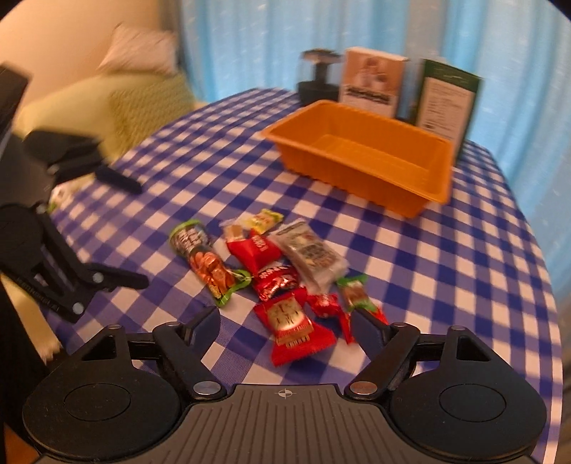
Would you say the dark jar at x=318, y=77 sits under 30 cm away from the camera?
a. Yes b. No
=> b. No
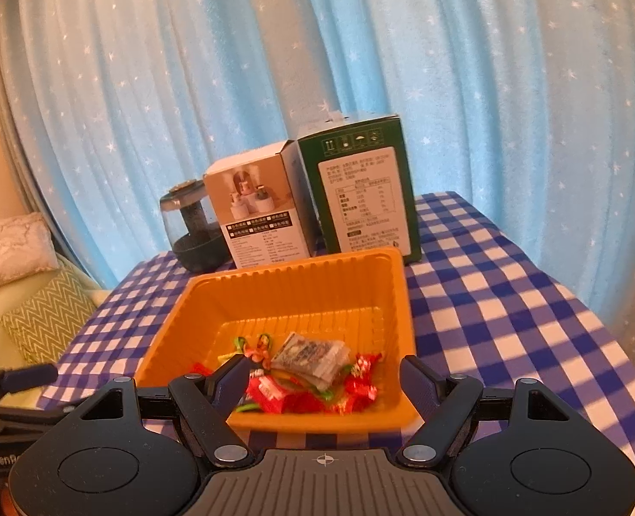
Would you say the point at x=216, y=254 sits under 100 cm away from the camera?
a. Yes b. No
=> a. Yes
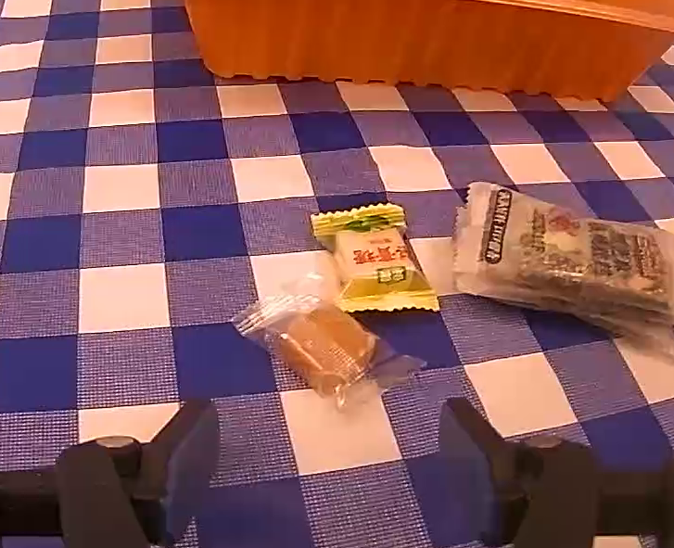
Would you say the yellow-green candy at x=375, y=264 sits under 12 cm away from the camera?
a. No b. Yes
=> a. No
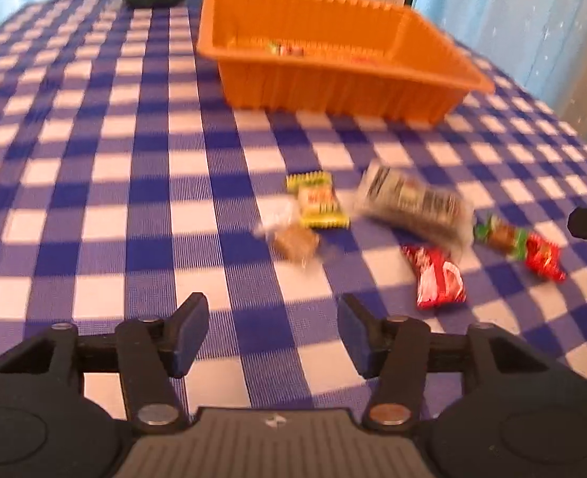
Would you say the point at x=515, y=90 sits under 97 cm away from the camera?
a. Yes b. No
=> a. Yes
